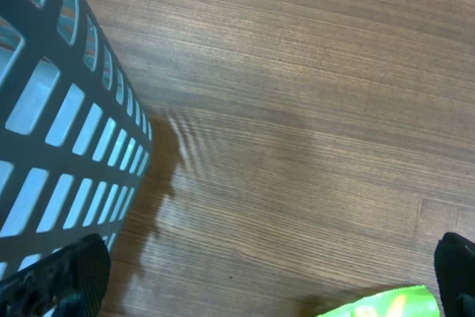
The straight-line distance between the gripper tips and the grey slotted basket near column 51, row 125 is 10.1 centimetres.
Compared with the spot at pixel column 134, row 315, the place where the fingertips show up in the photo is higher.
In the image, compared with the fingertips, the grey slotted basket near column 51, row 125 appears higher.
